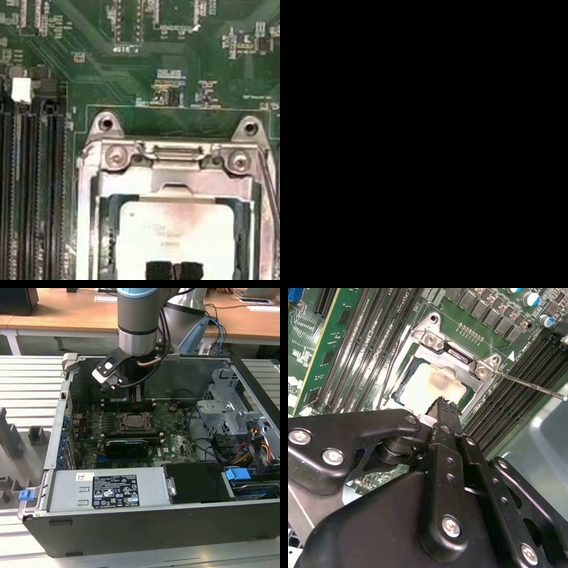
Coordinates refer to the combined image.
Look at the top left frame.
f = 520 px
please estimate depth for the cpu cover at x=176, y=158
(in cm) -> 20
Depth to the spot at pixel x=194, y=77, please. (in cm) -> 20
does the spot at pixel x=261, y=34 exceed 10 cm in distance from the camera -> yes
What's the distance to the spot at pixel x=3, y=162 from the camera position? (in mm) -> 201
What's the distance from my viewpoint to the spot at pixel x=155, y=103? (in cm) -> 20
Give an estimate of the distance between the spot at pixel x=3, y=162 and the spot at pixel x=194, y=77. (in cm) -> 8
